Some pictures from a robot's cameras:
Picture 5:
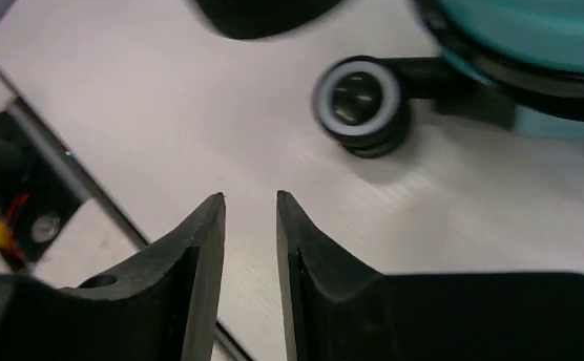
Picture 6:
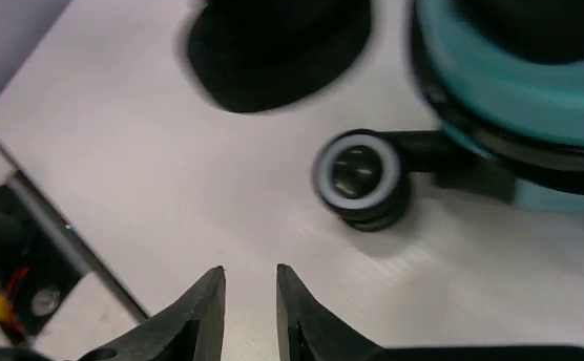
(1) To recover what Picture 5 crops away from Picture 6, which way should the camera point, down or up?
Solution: up
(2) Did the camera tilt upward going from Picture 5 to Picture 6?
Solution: yes
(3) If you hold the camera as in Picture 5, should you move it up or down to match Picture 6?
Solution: up
